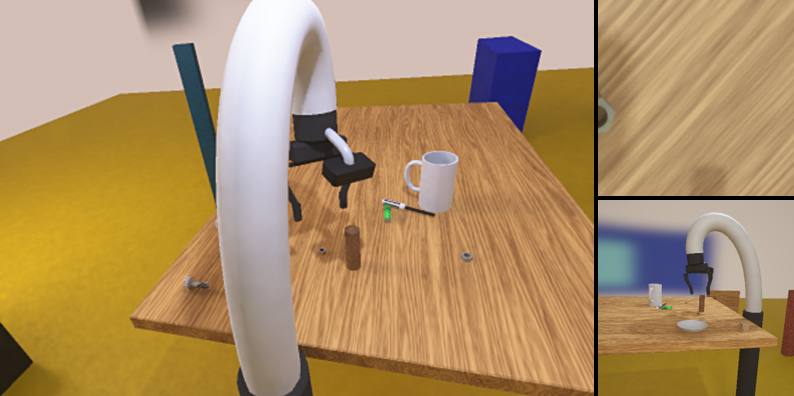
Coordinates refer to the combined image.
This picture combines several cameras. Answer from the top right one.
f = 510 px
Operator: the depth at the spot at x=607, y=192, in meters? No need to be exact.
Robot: ~0.20 meters
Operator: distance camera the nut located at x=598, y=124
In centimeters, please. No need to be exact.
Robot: ~18 centimeters
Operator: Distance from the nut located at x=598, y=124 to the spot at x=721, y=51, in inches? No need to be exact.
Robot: ~2 inches
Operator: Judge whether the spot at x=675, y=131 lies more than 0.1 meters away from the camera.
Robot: yes
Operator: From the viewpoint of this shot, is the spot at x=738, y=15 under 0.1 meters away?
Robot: no
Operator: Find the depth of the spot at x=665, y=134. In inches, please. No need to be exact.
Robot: ~8 inches
